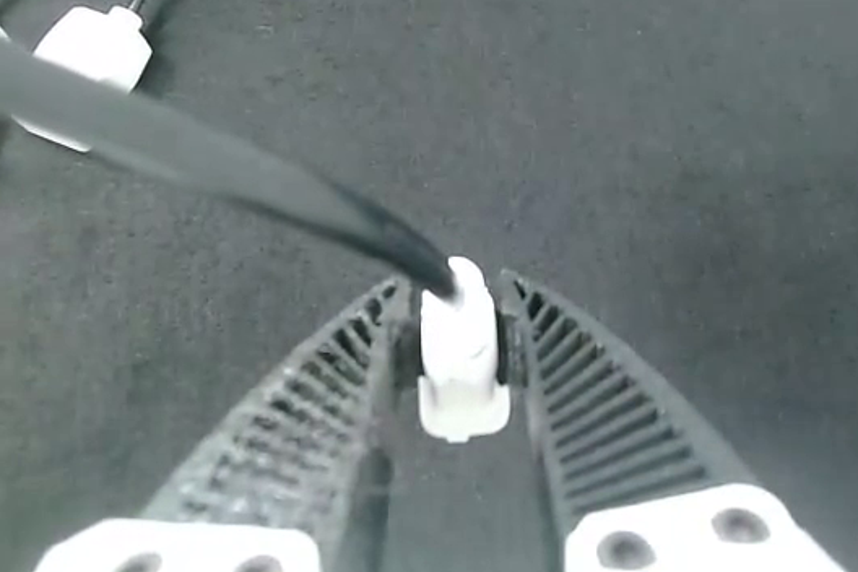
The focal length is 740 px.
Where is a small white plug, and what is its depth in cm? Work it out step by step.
Pixel: (462, 361)
Edge pixels: (421, 350), (498, 350)
Apparent size = 498 − 421 = 77 px
Physical size ≈ 1.2 cm
Distance from the camera = focal length × physical size / apparent size = 740 × 1.2 / 77 = 11.5 cm
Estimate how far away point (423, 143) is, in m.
0.27
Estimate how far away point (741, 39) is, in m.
0.28
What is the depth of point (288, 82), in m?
0.28
